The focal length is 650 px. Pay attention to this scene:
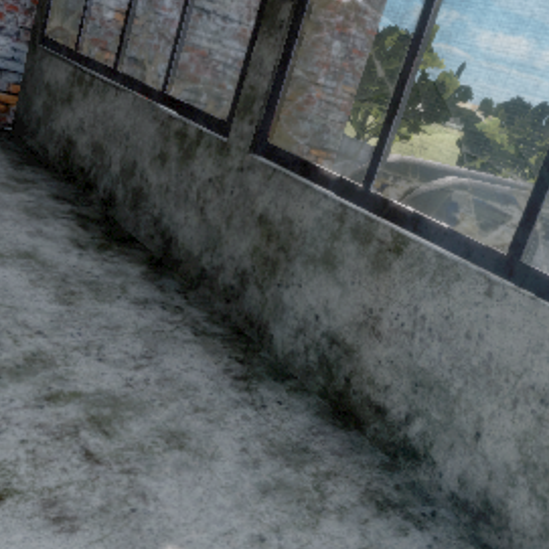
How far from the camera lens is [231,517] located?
1960 millimetres

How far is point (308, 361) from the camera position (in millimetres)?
2862

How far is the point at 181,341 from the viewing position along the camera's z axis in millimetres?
2908

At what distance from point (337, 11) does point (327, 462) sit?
20.6 ft

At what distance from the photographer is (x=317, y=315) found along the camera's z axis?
9.28 ft

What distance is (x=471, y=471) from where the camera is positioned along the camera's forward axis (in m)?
2.26

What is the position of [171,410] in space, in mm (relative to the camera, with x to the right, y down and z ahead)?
(-368, 477, 2382)

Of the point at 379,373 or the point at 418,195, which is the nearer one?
the point at 379,373

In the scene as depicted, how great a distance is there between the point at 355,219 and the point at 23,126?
3989 mm

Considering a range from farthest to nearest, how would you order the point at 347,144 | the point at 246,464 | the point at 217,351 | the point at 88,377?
the point at 347,144 > the point at 217,351 > the point at 88,377 > the point at 246,464

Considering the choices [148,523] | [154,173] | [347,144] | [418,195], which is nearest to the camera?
[148,523]

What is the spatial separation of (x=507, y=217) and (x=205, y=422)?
558 cm

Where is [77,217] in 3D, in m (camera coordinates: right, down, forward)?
(-1.23, -0.37, 4.06)

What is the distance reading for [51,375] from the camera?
2.36 meters

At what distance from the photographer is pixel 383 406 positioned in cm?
255

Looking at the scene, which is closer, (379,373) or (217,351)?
(379,373)

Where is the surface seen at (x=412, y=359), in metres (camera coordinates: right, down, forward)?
(0.52, 0.31, 2.45)

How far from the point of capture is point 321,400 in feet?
9.16

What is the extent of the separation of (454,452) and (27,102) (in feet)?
15.5

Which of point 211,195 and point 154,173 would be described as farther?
point 154,173

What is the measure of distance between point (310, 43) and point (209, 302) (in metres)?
4.91

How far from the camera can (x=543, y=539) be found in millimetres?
2070

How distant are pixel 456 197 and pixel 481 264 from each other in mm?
4666
